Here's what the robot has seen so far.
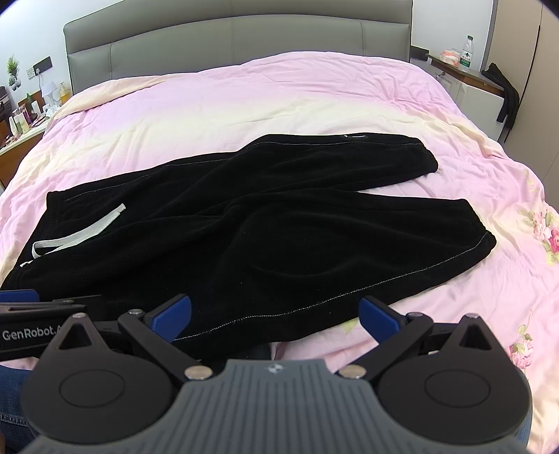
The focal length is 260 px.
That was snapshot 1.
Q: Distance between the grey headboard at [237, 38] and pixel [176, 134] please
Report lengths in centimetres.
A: Around 76.7 centimetres
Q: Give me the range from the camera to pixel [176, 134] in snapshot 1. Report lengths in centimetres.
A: Around 61.4 centimetres
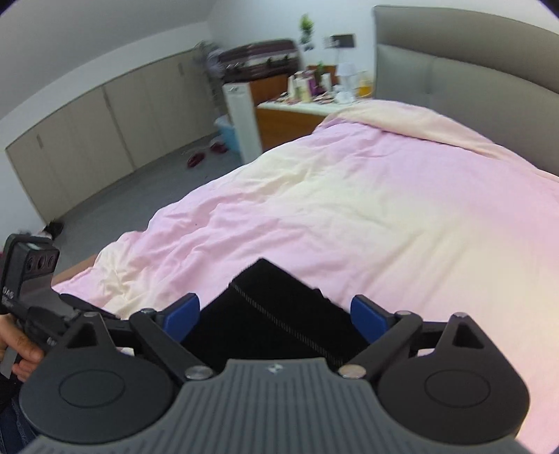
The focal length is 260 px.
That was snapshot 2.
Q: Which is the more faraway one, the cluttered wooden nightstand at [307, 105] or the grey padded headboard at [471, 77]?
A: The cluttered wooden nightstand
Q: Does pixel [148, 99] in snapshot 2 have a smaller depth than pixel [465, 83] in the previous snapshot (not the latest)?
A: No
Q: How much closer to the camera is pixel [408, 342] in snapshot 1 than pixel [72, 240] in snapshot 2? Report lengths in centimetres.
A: 199.3 centimetres
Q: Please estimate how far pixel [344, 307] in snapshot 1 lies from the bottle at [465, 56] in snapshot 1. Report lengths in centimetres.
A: Around 154.4 centimetres
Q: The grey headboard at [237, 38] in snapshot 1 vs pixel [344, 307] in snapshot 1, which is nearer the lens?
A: Pixel [344, 307] in snapshot 1
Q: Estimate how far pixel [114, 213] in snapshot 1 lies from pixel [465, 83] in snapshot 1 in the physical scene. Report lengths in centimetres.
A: Around 168.1 centimetres
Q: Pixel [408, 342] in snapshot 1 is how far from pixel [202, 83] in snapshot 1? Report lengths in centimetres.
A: Around 99.5 centimetres
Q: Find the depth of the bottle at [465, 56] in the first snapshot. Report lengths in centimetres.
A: Around 90.6 centimetres
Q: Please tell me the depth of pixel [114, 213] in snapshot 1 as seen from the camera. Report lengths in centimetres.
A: Around 42.6 centimetres
